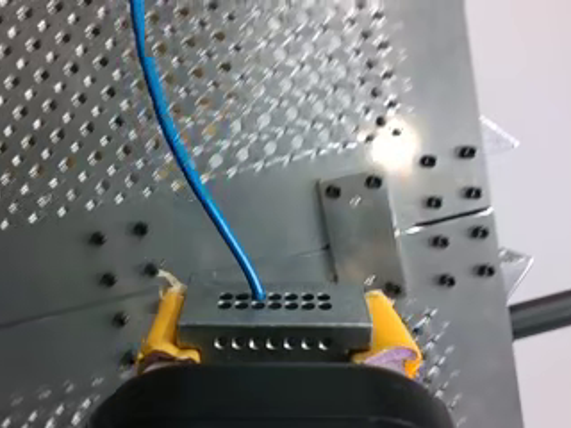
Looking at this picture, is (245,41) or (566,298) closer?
(245,41)

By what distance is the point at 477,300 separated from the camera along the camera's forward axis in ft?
1.349

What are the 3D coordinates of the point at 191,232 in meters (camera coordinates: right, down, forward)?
(-0.067, 0.013, 0.381)

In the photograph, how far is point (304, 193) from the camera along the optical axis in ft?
1.272

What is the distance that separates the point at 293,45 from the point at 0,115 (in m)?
0.203

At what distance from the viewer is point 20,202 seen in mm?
365

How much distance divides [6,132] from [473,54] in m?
0.333

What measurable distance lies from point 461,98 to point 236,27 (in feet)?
0.549

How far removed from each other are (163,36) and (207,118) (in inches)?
2.41

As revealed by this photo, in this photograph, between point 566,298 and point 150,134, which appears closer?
point 150,134

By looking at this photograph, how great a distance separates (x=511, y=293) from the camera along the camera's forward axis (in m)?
0.433

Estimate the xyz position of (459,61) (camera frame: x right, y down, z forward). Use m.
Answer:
(0.123, -0.108, 0.389)

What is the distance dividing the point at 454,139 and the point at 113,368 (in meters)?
0.297

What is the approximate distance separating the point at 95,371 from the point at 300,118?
234mm

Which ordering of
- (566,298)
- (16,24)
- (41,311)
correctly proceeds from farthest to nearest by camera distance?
(566,298), (41,311), (16,24)

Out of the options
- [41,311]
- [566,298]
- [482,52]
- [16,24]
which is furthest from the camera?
[566,298]

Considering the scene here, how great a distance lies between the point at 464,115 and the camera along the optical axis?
39.5cm

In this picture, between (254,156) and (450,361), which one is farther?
(450,361)

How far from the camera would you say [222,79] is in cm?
37.3

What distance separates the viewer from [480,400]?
0.423m

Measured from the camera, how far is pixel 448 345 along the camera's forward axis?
1.358ft

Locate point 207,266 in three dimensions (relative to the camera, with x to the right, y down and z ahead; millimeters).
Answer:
(-56, 38, 385)

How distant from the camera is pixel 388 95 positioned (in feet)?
1.272
